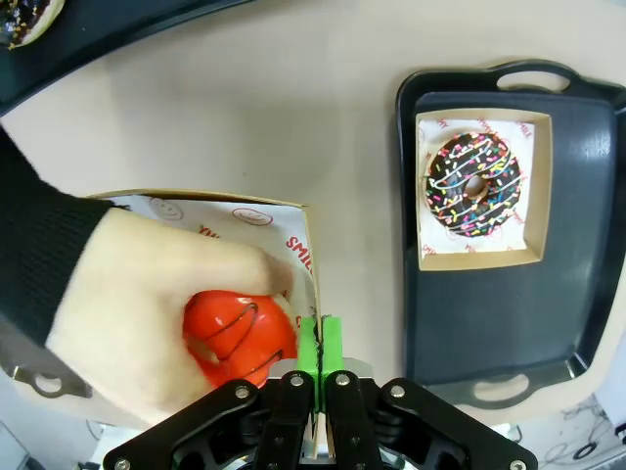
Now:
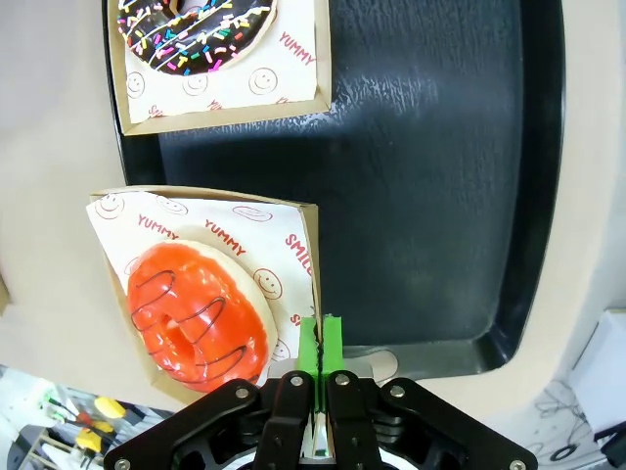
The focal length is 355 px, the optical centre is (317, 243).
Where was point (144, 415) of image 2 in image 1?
hidden
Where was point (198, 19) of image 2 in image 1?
[490, 208]
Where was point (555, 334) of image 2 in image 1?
[607, 350]
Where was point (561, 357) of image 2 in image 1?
[609, 363]
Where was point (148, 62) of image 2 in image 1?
[450, 227]
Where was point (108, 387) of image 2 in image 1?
hidden
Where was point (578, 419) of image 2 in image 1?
[598, 418]
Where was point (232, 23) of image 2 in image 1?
[506, 213]
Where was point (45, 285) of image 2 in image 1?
hidden
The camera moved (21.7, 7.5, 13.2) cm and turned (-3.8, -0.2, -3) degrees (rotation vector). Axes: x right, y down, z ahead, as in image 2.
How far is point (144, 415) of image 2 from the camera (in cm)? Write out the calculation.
In image 1: hidden, so can't triangulate
Depth by eye ≈ 62.5 cm
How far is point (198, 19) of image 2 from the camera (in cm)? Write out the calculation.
In image 1: (490, 208)
Lens distortion: too large to triangulate
Depth by eye ≈ 15.2 cm
